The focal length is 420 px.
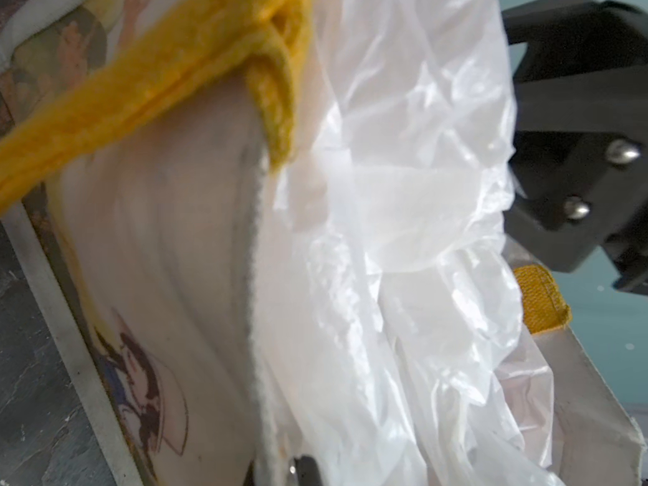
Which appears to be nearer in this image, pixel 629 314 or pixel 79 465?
pixel 79 465

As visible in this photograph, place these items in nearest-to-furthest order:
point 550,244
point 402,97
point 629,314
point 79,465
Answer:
point 402,97
point 550,244
point 79,465
point 629,314

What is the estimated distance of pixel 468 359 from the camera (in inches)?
5.23

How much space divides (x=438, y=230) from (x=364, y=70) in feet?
0.156

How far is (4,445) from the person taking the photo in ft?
0.624

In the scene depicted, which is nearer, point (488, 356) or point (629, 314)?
point (488, 356)

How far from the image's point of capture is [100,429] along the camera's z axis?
229 mm

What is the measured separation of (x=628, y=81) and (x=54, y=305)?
26.8 cm

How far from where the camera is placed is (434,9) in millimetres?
85

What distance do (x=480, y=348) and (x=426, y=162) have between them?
6.6 centimetres

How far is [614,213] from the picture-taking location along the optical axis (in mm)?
145

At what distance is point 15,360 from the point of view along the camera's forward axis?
20.1 cm

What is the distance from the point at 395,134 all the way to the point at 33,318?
0.220 metres

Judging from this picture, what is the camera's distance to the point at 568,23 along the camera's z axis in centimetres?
16.8

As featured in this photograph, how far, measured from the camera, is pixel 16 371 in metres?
0.200

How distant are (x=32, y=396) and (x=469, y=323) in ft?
0.710

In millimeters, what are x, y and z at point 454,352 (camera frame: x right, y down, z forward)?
(38, 30, 129)

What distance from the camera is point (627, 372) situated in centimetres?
67.8

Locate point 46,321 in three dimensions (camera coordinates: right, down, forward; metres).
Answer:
(-0.154, 0.041, 0.217)

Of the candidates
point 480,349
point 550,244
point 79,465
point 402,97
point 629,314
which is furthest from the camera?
point 629,314

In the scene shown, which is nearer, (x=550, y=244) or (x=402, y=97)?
(x=402, y=97)

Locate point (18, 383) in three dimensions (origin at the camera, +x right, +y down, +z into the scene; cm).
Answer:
(-15.8, 6.8, 20.0)

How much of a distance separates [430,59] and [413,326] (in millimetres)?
65
